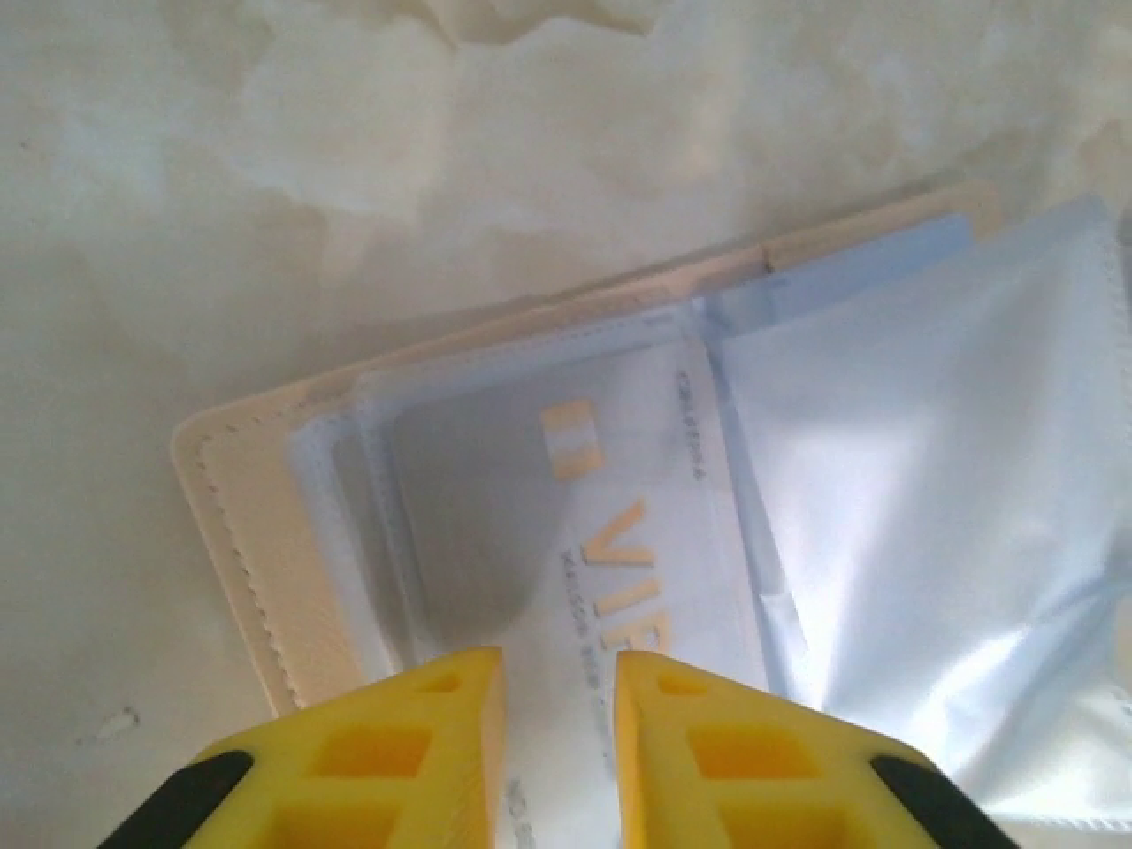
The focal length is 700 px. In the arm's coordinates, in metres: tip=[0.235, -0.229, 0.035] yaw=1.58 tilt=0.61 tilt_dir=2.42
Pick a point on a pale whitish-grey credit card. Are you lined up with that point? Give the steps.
Pale whitish-grey credit card: at (584, 513)
Spot straight below the gripper: (520, 651)
Error right in the picture ≈ 0.010 m
Error up in the picture ≈ 0.021 m
Picture right, in the arm's axes = (cos(yaw), sin(yaw)) = (cos(1.58), sin(1.58)) = (-0.009, 1.000)
Picture up, in the arm's axes = (-sin(yaw), cos(yaw)) = (-1.000, -0.009)
Move = error right × picture right + error up × picture up = 0.010 × (-0.009, 1.000) + 0.021 × (-1.000, -0.009) = (-0.021, 0.010) m
New position = tip + move = (0.235, -0.229) + (-0.021, 0.010) = (0.214, -0.219) m
Distance to move = √((-0.021)² + 0.010²) = 0.023 m
Lined up (within 0.02 m)? 0.023 ≥ 0.02, so no
